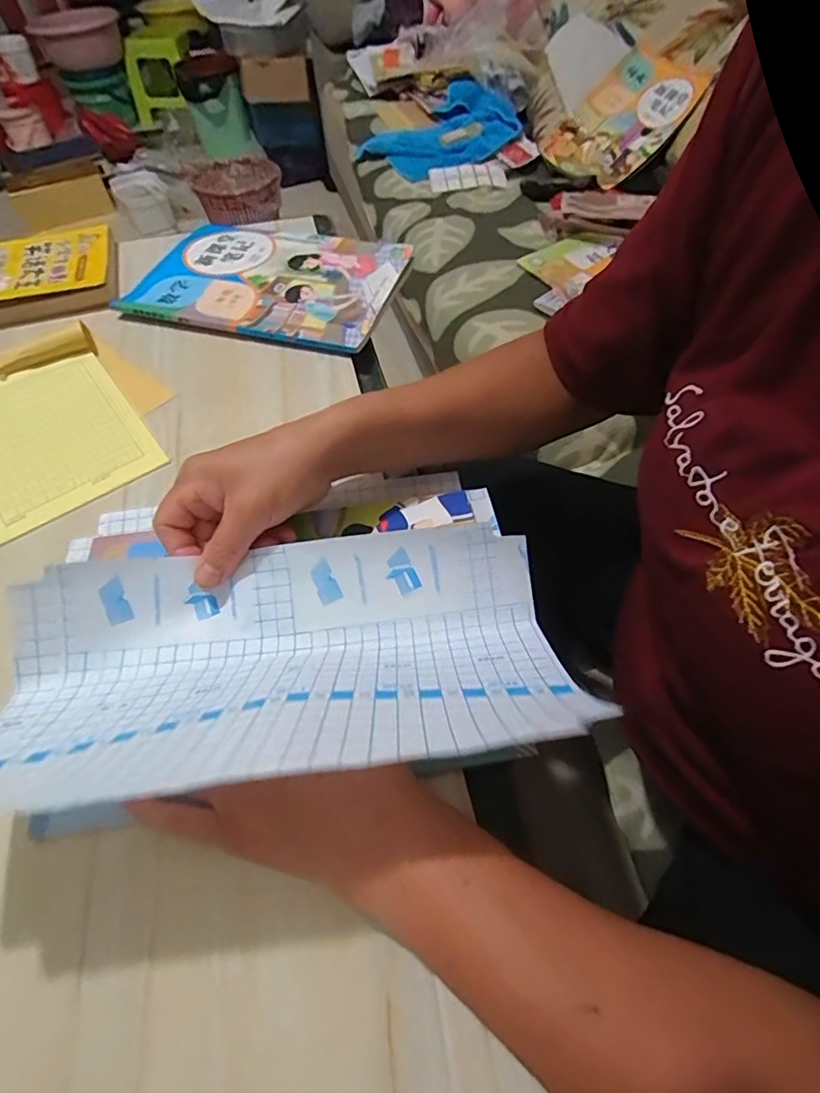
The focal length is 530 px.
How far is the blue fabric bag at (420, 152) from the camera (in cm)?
114.1
